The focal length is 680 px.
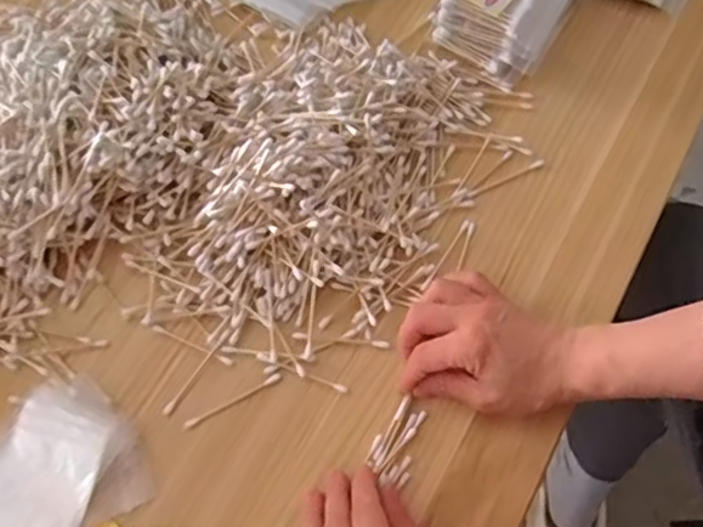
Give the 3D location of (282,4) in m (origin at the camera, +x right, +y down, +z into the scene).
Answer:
(-0.060, -0.232, 0.620)

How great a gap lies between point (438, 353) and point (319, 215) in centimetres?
13.5

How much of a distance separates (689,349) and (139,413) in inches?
14.11

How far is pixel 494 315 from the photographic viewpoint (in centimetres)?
43.1

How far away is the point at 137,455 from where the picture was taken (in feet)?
1.557

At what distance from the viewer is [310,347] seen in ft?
1.608

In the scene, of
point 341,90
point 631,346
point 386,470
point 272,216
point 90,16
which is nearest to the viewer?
point 631,346

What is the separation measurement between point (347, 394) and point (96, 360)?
0.182 m

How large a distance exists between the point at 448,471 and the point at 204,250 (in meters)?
0.240

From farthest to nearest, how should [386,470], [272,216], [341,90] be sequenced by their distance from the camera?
1. [341,90]
2. [272,216]
3. [386,470]

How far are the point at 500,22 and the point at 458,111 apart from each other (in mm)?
77

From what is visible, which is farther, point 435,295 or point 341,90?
point 341,90

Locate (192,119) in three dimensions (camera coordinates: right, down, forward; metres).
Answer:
(-0.123, -0.114, 0.560)

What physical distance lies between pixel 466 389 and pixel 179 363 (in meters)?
0.205

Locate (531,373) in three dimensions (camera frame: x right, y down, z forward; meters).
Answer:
(0.109, 0.066, 0.404)

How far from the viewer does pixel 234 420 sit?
48.0cm

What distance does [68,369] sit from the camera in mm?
515

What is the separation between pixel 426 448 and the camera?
44.9 cm

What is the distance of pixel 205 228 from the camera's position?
527mm

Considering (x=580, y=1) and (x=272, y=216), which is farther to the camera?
(x=580, y=1)

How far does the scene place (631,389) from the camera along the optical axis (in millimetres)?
385

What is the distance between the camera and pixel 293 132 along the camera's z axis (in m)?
0.532

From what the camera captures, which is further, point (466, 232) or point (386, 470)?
point (466, 232)
